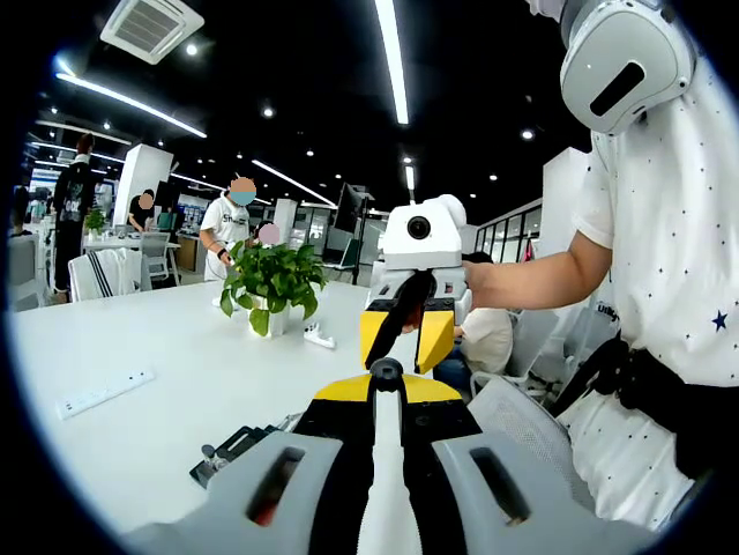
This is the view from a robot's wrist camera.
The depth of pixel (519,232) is 3.81 m.
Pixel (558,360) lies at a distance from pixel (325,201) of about 5.36 m.
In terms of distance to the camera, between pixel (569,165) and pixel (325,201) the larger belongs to pixel (325,201).
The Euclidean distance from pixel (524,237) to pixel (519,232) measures 0.26 m.
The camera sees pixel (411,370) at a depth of 0.65 m.
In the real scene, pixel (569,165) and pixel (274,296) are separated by 2.83 m, point to point.
